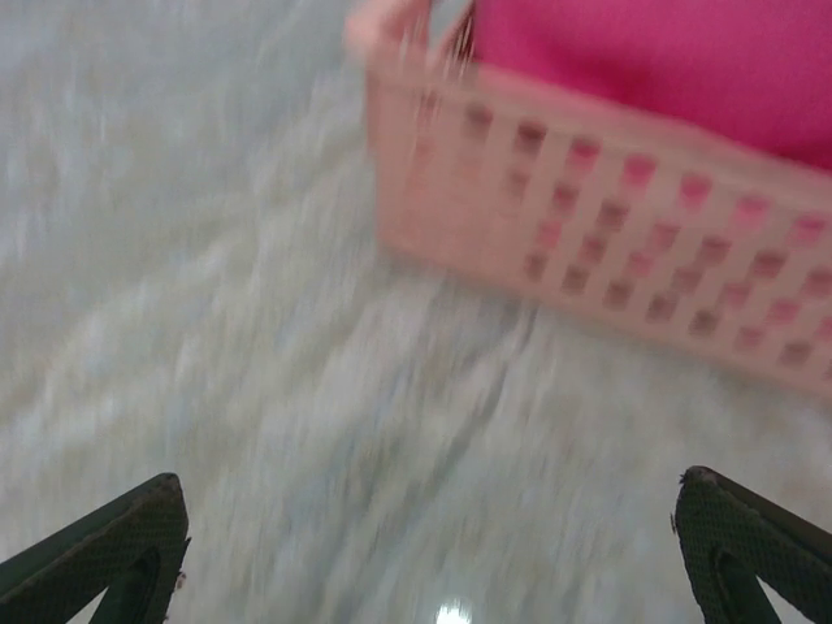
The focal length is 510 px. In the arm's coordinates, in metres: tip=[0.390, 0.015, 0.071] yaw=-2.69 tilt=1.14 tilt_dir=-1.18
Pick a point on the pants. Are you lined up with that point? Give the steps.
Pants: pixel (676, 59)
Going straight down, the gripper lands at: (408, 569)
Gap right in the image: about 0.096 m
Gap up in the image: about 0.166 m
Image right, in the arm's axes = (cos(yaw), sin(yaw)) = (cos(-2.69), sin(-2.69)) = (-0.900, -0.436)
Image up, in the arm's axes = (-sin(yaw), cos(yaw)) = (0.436, -0.900)
Move = gap right * image right + gap up * image up = 0.096 * (-0.900, -0.436) + 0.166 * (0.436, -0.900) = (-0.014, -0.191) m
New position = tip + move = (0.390, 0.015) + (-0.014, -0.191) = (0.376, -0.176) m
Distance to move = sqrt((-0.014)^2 + (-0.191)^2) = 0.192 m
Lined up (within 0.02 m)? 0.192 >= 0.02, so no
